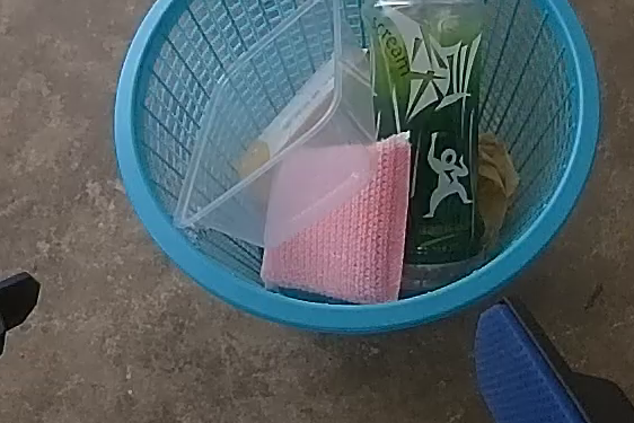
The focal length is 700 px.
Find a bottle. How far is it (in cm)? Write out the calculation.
Position in the image: (428, 23)
Edges: (372, 74), (480, 74)
Size in the image = 480 − 372 = 108 px
True size ≈ 5.8 cm
Distance = focal length × true size / size in the image = 700 × 5.8 / 108 = 37.6 cm
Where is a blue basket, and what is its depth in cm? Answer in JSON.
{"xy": [540, 89], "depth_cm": 36.5}
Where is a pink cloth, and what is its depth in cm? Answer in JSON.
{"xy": [352, 252], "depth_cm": 32.9}
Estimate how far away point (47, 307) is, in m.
0.562
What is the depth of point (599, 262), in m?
0.467
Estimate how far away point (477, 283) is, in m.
0.279
